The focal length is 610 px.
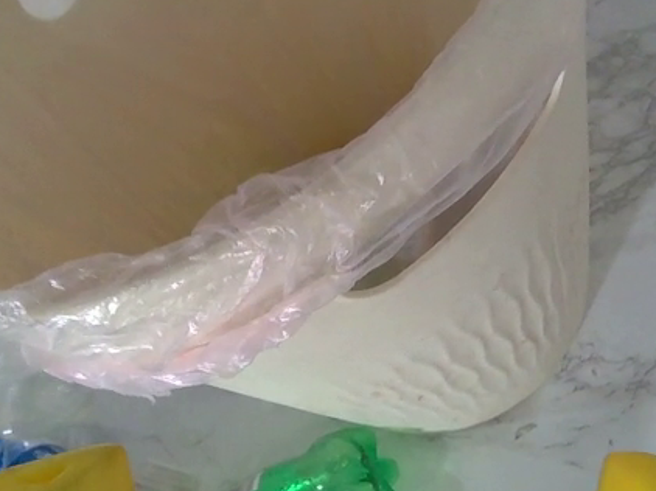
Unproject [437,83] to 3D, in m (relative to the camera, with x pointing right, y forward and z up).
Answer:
(0.022, 0.120, 0.032)

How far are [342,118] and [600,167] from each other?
0.18m

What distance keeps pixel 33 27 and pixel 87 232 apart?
9.8 cm

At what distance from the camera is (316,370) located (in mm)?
206

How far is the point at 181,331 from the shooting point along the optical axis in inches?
5.41

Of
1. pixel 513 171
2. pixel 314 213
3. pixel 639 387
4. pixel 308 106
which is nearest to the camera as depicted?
pixel 314 213

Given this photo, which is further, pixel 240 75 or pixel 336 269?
pixel 240 75

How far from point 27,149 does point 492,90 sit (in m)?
0.23

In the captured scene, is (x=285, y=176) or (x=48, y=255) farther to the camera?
(x=48, y=255)

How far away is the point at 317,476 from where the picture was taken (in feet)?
1.15

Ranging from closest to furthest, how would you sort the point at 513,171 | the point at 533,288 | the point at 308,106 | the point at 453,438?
the point at 513,171
the point at 533,288
the point at 453,438
the point at 308,106

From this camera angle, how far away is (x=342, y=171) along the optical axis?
12.2 centimetres

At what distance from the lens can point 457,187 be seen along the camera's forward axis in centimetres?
13.5

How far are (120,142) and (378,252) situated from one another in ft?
0.77

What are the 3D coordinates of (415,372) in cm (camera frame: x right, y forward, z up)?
(3.5, 24.0, -5.0)

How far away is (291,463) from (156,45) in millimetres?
250

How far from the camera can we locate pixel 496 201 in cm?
17.0

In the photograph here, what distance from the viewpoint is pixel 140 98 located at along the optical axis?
0.34 m

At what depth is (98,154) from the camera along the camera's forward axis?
31.9 centimetres

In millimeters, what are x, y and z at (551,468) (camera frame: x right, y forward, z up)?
(130, 349, -130)

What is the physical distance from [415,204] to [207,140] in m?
0.27

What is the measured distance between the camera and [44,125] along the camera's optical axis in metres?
0.29

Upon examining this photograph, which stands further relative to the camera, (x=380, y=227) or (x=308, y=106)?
(x=308, y=106)
